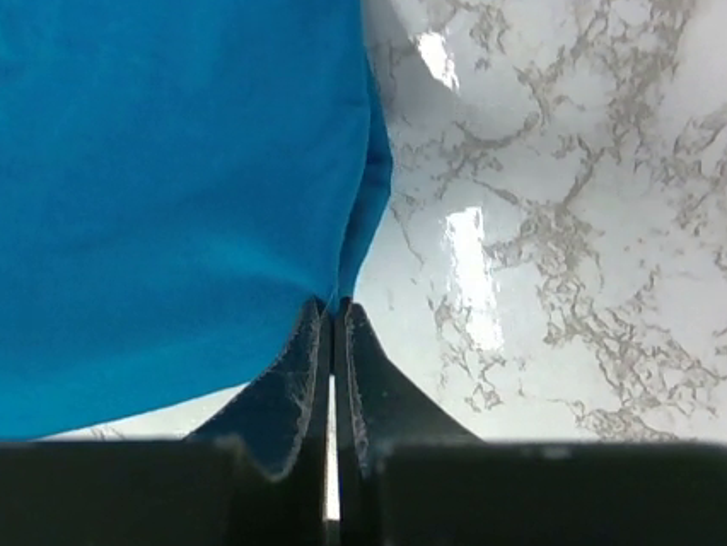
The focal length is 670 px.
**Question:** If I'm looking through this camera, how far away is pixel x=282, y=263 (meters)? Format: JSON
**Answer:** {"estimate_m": 0.190}

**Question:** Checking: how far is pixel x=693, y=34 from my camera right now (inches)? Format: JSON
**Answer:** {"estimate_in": 6.3}

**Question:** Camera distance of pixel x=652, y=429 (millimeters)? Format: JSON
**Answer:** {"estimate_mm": 204}

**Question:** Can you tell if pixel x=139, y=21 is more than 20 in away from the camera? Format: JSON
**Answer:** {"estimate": false}

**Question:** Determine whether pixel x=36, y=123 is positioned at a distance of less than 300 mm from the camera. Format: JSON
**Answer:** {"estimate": true}

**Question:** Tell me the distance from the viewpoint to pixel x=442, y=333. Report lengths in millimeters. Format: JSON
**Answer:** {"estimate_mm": 223}

